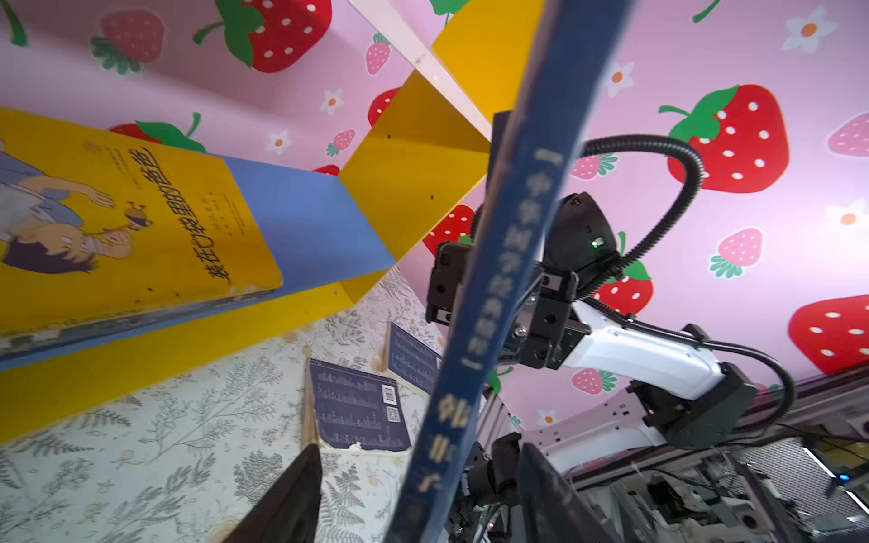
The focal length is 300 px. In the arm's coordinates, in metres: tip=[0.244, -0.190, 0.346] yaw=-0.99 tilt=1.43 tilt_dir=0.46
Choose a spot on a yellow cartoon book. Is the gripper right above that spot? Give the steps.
Yellow cartoon book: pixel (131, 236)
Going straight down, the gripper lands: below the picture
Error right in the picture ≈ -0.153 m
Error up in the picture ≈ 0.154 m
Picture right, in the arm's axes = (cos(yaw), sin(yaw)) = (cos(-0.99), sin(-0.99)) = (0.549, -0.836)
Picture up, in the arm's axes = (-sin(yaw), cos(yaw)) = (0.836, 0.549)
Move = error right * picture right + error up * picture up = -0.153 * (0.549, -0.836) + 0.154 * (0.836, 0.549) = (0.045, 0.212) m
New position = tip + move = (0.244, -0.190) + (0.045, 0.212) = (0.289, 0.022) m
Length of the move = sqrt(0.045^2 + 0.212^2) = 0.217 m
Lined up (within 0.02 m)? 0.217 >= 0.02, so no
